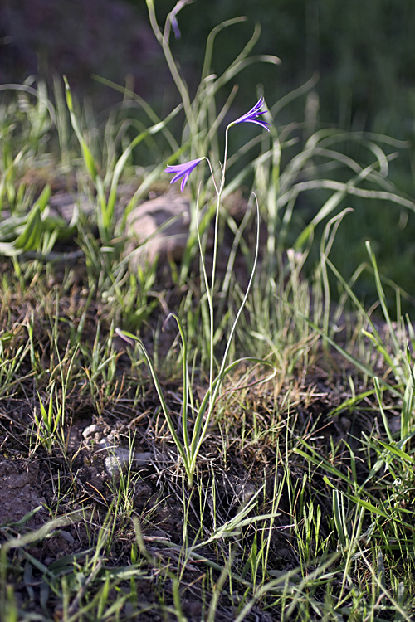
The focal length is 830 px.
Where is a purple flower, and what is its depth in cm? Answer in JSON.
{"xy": [183, 171], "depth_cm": 55.2}
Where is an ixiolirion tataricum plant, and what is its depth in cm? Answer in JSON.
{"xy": [216, 378], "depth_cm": 63.2}
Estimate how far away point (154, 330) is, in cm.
81.0
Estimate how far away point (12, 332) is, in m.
0.701
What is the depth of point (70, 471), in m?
0.628
